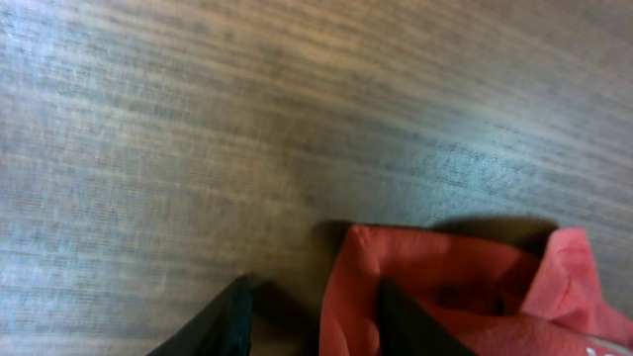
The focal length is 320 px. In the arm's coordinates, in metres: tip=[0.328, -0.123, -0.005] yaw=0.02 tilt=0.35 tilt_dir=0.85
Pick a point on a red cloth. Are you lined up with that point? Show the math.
Red cloth: at (456, 272)
Spot straight below the gripper: (307, 277)
Gap right in the image ≈ 0.053 m
Gap up in the image ≈ -0.002 m
Image right, in the arm's axes = (cos(yaw), sin(yaw)) = (cos(0.02), sin(0.02)) = (1.000, 0.020)
Image up, in the arm's axes = (-sin(yaw), cos(yaw)) = (-0.020, 1.000)
Move = gap right * image right + gap up * image up = 0.053 * (1.000, 0.020) + (-0.002) * (-0.020, 1.000) = (0.053, -0.001) m
New position = tip + move = (0.328, -0.123) + (0.053, -0.001) = (0.381, -0.124) m
Length of the move = sqrt(0.053^2 + (-0.001)^2) = 0.053 m
Lined up (within 0.02 m)? 0.053 >= 0.02, so no
